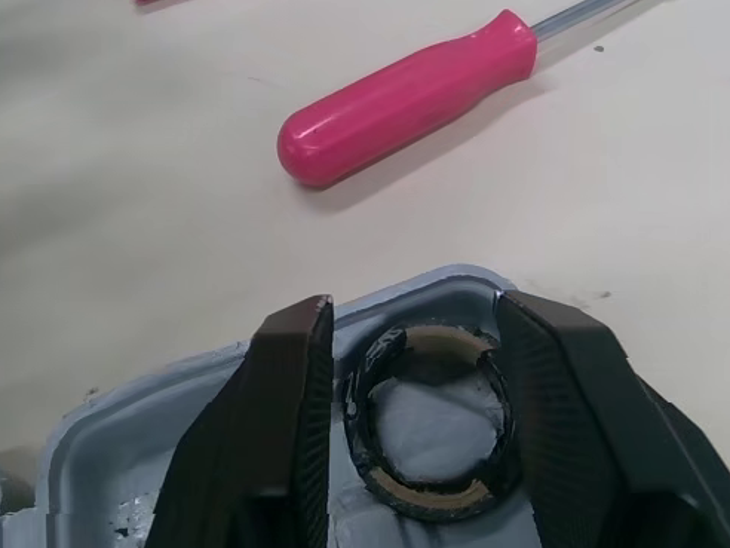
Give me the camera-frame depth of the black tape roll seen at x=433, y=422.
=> 14.0 centimeters.
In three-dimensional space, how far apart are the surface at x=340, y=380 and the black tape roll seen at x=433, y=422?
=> 2.4 centimeters.
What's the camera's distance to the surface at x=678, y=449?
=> 6.3 centimeters.
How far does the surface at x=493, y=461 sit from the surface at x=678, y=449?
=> 7.2 centimeters.
